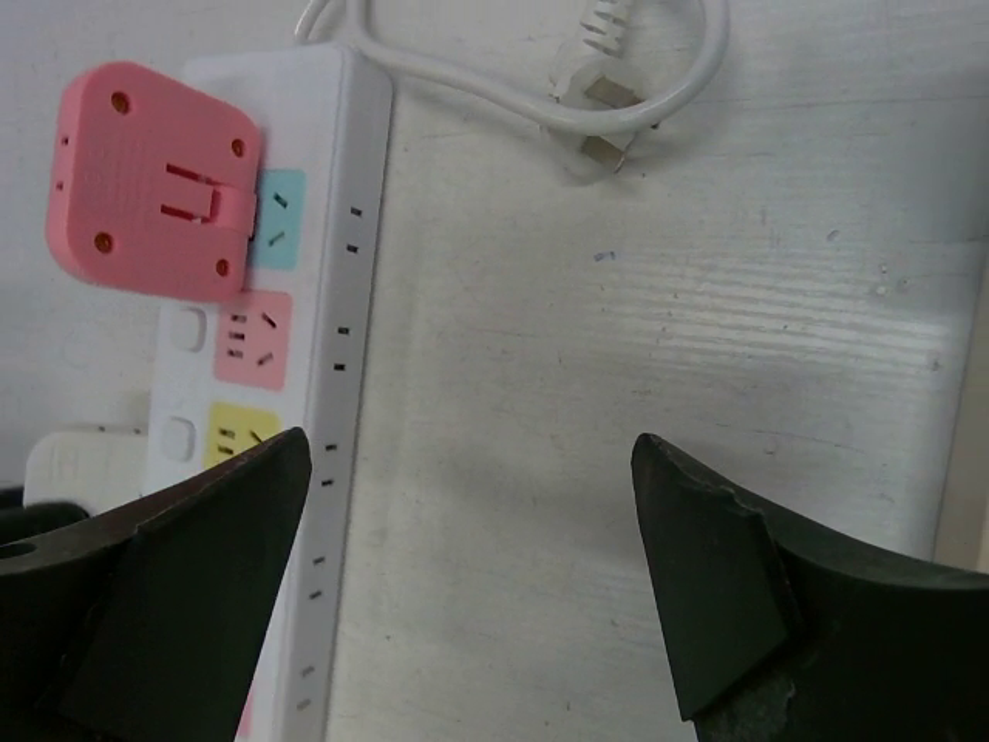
Operator: I need the approach-axis distance from the fingertips to the white plastic power strip at (263, 364). Report lengths in centimetres. No need to be exact.
Robot: 6
Operator: I need the approach-axis distance from the fingertips to the pink rectangular plug block at (152, 201). Report lengths in centimetres. No need to be exact.
Robot: 7
Operator: How far left/right must the TCP travel to sit in line with the pink rectangular plug block at (152, 201) (centimetres)? No need to be exact. Use signs: + is right.
Robot: -10
